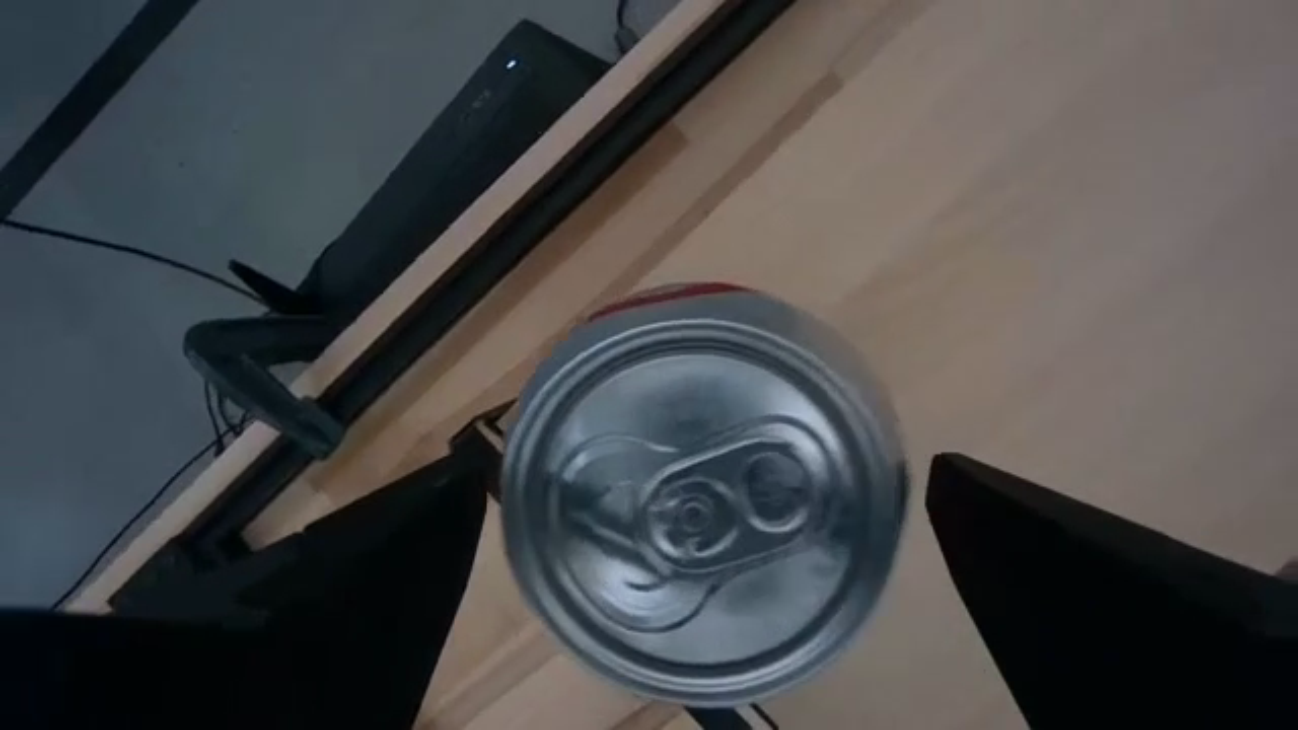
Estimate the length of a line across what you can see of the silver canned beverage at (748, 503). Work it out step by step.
Physical span ≈ 5.4 cm
Edge pixels: (507, 447), (898, 539)
Span in the image = √((898 - 507)² + (539 - 447)²) = 402 px
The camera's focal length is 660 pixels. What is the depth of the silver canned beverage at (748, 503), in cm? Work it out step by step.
Distance from the camera = focal length × physical span / span in the image = 660 × 5.4 / 402 = 8.9 cm
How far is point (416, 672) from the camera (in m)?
0.083
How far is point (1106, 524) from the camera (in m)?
0.078
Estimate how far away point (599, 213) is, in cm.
35.3
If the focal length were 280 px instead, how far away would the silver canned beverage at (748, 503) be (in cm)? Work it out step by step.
Distance from the camera = focal length × physical span / span in the image = 280 × 5.4 / 402 = 3.8 cm
